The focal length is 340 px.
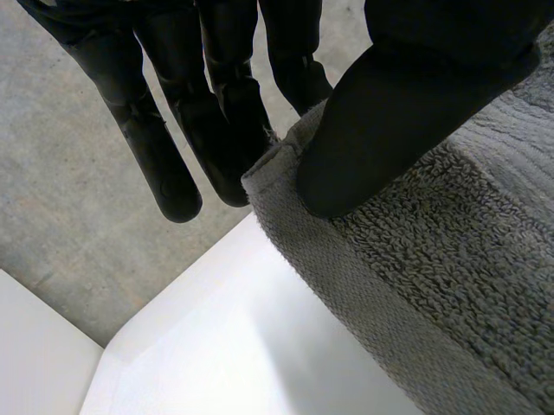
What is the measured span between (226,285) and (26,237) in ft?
1.056

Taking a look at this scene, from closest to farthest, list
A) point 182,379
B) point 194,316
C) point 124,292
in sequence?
1. point 182,379
2. point 194,316
3. point 124,292

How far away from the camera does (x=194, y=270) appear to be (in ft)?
1.763

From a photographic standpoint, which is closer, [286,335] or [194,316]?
[286,335]

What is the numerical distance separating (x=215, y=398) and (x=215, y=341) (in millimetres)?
69

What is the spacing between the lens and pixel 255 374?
25.0 centimetres

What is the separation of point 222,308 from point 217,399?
0.404 feet

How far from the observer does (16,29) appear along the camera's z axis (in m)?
0.448

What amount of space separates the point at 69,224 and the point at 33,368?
0.200m

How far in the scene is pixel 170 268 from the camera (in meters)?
0.558

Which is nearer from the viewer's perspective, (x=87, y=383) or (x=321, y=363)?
(x=321, y=363)

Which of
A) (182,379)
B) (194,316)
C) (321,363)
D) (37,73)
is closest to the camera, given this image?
(321,363)

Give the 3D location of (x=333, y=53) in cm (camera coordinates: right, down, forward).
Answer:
(9.3, -26.4, 56.6)

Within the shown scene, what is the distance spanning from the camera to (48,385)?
40.1 centimetres

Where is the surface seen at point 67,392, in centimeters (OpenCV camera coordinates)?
(-25.9, 22.5, 41.6)

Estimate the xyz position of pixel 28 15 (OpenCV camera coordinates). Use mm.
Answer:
(-331, -260, 448)

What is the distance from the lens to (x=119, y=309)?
548 mm

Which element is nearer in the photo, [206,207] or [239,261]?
[239,261]

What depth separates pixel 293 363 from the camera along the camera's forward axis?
0.233 m

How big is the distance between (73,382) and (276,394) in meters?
0.352

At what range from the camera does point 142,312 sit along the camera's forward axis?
1.783ft

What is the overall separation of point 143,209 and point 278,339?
35.4cm

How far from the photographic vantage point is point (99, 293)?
0.535m
